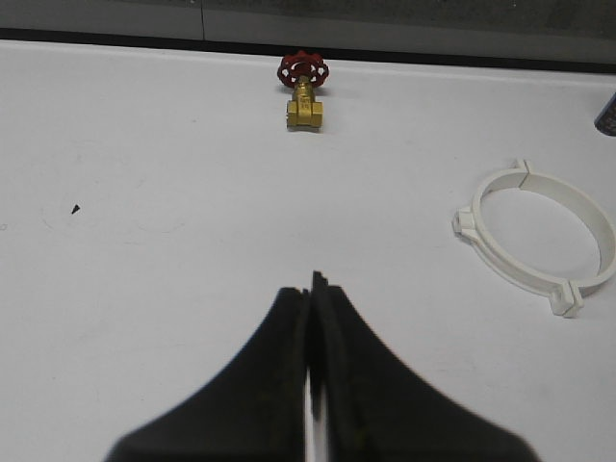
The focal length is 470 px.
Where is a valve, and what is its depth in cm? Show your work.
Pixel: (302, 71)
Edges: (301, 125), (304, 51)
Size in the image = √((304 - 301)² + (125 - 51)²) = 74 px
Real size ≈ 7.5 cm
Distance from the camera = focal length · real size / size in the image = 470 · 7.5 / 74 = 47.6 cm
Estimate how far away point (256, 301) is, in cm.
34.6
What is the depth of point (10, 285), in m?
0.336
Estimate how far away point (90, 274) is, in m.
0.347
